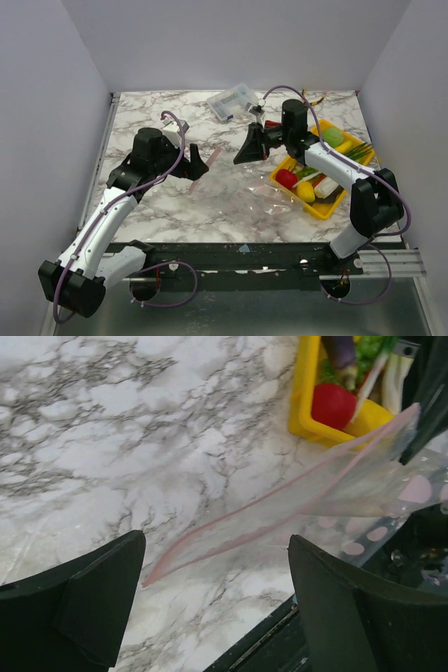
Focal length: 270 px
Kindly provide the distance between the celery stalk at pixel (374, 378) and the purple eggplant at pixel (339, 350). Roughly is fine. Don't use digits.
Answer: Seventy-six millimetres
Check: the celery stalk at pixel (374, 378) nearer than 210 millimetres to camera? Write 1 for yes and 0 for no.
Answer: 0
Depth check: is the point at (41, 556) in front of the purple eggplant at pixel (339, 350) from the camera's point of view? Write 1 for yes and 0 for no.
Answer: 1
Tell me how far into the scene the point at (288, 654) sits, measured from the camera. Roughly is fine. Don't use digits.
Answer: Four hundred one millimetres
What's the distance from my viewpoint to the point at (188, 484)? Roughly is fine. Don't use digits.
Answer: Three hundred sixty-eight millimetres
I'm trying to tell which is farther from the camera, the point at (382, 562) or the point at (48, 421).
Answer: The point at (382, 562)
